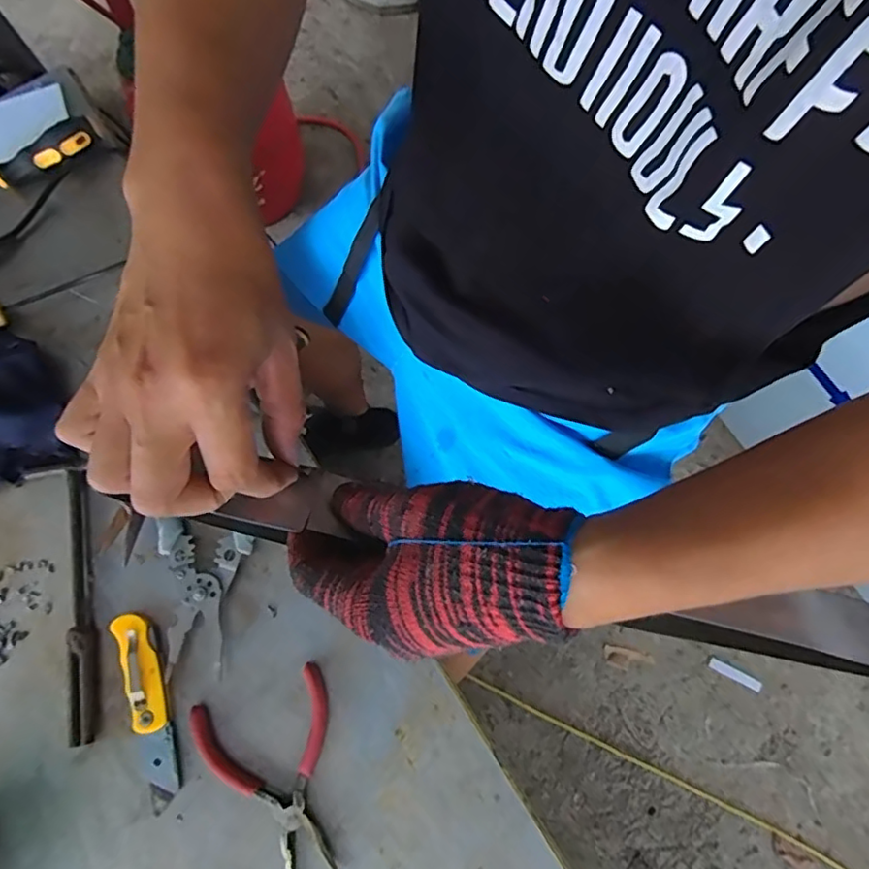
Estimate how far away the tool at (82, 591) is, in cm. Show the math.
Edges: (82, 473), (82, 745)
Physical size parallel to the image plane ~ 22.0 cm
Size in pixels = 745 - 473 = 272 px
Focal length ~ 590 px
Depth = focal length * physical size / size in pixels = 590 * 22.0 / 272 = 47.7 cm
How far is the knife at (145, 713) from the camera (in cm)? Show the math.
Edges: (127, 614), (169, 803)
Physical size parallel to the image plane ~ 14.9 cm
Size in pixels = sqrt((169 - 127)**2 + (803 - 614)**2) = 194 px
Depth = focal length * physical size / size in pixels = 590 * 14.9 / 194 = 45.3 cm
